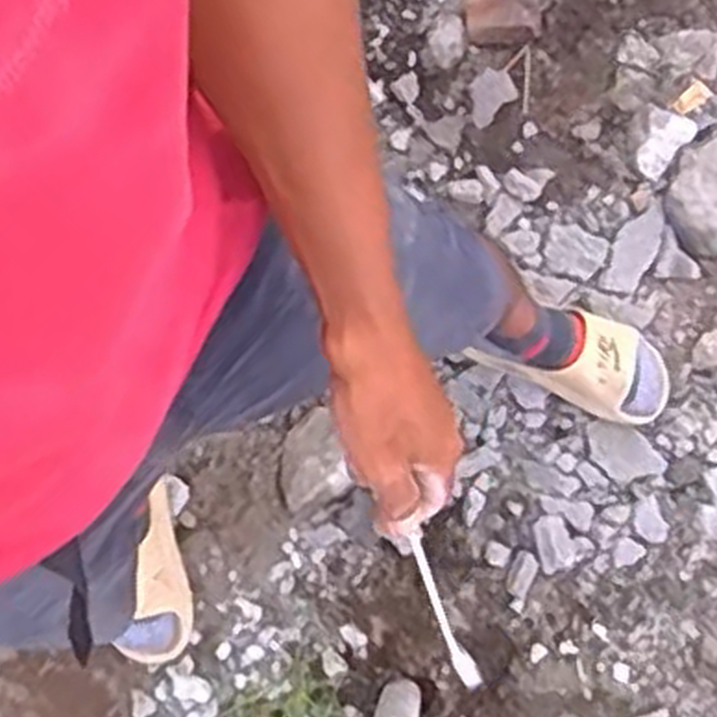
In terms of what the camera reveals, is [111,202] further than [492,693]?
No

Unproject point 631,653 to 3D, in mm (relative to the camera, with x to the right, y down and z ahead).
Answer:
(317, 342, 1251)

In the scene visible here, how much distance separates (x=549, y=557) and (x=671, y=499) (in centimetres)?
16.2

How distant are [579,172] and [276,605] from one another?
66.1 cm

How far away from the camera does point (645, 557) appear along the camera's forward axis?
1.270 m

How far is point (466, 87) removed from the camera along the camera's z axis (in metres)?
1.429

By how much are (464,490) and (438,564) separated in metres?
0.092

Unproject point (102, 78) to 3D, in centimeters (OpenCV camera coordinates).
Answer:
(-6.7, -7.4, 28.7)

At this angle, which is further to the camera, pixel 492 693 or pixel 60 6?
pixel 492 693

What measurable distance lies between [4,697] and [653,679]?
75.6 cm

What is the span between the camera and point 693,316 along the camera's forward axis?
4.380 ft

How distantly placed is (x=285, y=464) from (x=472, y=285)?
530 mm

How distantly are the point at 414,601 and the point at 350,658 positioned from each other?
0.100 m

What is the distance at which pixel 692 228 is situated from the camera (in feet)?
4.385

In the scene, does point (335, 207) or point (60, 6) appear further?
point (335, 207)

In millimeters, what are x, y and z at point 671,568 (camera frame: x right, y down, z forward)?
(370, 247, 1266)

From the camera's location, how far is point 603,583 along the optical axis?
4.153ft

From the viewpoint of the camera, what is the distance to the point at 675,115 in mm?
1361

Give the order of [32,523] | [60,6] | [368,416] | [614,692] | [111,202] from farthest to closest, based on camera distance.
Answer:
1. [614,692]
2. [368,416]
3. [32,523]
4. [111,202]
5. [60,6]

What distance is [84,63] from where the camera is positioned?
0.278 m

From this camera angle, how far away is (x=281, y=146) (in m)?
0.473

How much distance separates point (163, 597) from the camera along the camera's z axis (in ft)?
4.266

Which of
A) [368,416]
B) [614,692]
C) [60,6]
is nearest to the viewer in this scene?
[60,6]
